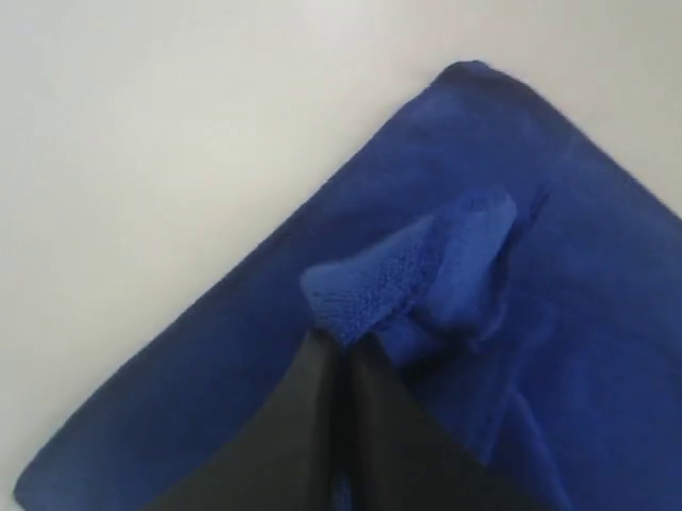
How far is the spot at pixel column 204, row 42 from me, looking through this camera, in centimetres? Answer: 27.3 cm
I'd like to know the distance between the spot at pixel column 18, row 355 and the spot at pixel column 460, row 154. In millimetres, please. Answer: 219 mm
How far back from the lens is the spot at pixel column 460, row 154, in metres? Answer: 0.247 m
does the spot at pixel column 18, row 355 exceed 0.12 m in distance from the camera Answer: Yes
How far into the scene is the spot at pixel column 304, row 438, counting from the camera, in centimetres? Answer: 7.5 cm
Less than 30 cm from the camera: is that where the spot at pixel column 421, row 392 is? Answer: Yes
